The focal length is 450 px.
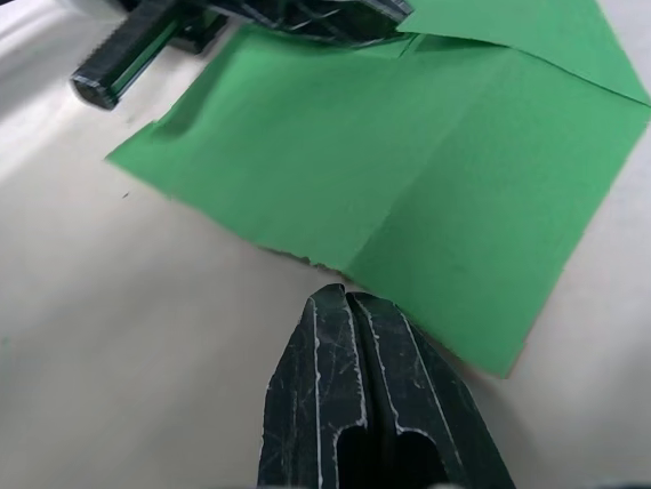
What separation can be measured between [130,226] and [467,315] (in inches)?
4.11

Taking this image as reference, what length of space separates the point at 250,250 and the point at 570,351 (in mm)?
77

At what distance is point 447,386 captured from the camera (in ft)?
0.22

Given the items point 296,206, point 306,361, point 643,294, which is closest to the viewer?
point 306,361

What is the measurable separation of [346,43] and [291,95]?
25 mm

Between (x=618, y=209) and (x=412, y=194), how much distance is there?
46mm

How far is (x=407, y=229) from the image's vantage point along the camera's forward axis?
0.338ft

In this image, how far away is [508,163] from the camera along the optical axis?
0.11 meters

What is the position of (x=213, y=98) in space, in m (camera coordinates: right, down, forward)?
(-0.040, -0.052, 0.158)

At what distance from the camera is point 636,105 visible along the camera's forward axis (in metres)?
0.11

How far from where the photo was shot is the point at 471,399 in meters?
0.07

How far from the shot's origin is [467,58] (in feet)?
0.40

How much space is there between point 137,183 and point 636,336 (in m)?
0.14

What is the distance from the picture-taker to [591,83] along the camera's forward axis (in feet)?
0.38

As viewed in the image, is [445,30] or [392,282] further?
[445,30]

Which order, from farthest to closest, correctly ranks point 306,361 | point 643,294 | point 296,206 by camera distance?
point 296,206 > point 643,294 > point 306,361

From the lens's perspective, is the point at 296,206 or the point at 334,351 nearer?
the point at 334,351

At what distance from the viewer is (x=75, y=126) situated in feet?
0.59

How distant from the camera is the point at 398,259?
0.10m

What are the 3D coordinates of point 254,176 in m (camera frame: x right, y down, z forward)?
(-0.021, -0.020, 0.130)

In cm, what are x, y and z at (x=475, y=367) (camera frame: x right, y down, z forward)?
(3.0, 2.5, 9.0)

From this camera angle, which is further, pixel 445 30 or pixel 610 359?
pixel 445 30
